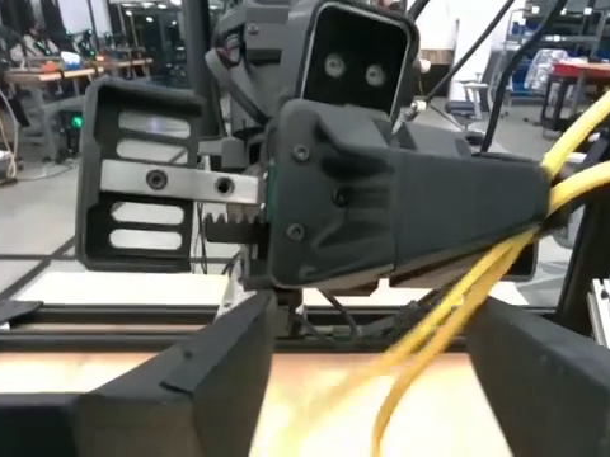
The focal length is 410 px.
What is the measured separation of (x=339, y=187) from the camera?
0.126 metres

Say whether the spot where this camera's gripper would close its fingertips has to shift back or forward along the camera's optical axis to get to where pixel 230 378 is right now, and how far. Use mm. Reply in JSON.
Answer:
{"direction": "back", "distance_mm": 36}

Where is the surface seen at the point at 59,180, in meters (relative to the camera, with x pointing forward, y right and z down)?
(3.692, -2.119, -0.412)

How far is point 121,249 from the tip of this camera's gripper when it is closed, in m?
0.075

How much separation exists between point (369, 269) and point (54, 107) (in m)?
4.945

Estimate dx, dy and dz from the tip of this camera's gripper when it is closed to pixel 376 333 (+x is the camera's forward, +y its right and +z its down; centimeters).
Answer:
(37.9, 6.9, 10.5)

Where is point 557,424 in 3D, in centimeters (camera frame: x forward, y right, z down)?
(6.6, 4.3, 3.3)

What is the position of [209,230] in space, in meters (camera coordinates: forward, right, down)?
(0.141, -0.032, 0.001)

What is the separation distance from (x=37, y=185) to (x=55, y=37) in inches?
84.94

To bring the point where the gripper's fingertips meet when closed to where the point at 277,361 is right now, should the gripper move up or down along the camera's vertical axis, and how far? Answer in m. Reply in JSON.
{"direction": "down", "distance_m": 0.135}

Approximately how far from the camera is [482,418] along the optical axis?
0.401m

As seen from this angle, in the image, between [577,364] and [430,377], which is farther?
[430,377]

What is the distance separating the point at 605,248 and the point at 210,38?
0.780 metres

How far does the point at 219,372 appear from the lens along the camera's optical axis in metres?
0.068

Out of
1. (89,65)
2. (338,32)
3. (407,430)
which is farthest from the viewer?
(89,65)

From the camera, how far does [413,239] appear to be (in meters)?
0.103

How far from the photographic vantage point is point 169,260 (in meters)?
0.132

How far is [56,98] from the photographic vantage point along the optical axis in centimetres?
441.2

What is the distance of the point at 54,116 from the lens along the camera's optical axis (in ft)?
13.855

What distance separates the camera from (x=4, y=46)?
388.5cm

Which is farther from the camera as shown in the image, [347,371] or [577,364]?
[347,371]

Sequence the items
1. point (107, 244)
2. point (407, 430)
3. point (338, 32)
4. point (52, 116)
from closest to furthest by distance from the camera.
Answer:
point (107, 244) < point (338, 32) < point (407, 430) < point (52, 116)

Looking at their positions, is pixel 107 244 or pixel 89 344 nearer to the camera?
pixel 107 244

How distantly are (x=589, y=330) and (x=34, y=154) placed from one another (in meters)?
4.824

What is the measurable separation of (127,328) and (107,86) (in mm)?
475

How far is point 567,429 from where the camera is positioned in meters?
0.064

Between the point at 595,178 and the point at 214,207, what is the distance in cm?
11.0
